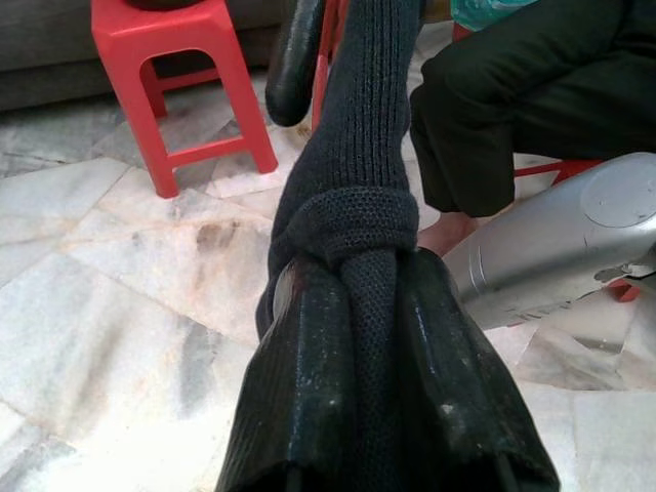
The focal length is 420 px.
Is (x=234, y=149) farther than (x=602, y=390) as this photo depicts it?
Yes

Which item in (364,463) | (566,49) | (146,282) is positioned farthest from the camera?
(146,282)

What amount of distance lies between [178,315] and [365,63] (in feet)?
3.116

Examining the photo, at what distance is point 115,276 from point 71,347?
0.605ft

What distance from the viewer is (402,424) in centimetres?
6.3

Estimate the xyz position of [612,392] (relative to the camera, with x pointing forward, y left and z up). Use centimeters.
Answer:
(84.8, -57.5, -30.9)

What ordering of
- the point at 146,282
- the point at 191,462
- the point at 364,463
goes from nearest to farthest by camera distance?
the point at 364,463, the point at 191,462, the point at 146,282

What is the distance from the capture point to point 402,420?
6.4 centimetres

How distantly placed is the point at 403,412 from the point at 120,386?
96.2cm

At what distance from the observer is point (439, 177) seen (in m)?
0.756

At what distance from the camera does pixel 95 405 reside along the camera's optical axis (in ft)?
2.774

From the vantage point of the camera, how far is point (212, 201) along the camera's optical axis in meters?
1.112

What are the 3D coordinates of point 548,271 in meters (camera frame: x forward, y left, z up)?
(0.311, -0.163, -0.022)

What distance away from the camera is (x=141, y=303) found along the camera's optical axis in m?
0.959

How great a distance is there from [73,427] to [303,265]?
978mm

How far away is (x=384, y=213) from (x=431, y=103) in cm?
57.3

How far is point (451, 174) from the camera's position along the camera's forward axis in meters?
0.675

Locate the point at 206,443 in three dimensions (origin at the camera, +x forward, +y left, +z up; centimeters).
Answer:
(80.0, 24.6, -39.1)

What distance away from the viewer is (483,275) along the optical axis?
0.349 metres

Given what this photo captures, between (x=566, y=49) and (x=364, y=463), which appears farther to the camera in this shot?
(x=566, y=49)

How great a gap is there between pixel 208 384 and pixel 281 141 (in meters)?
0.730

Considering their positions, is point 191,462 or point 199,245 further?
point 199,245

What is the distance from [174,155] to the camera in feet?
3.450
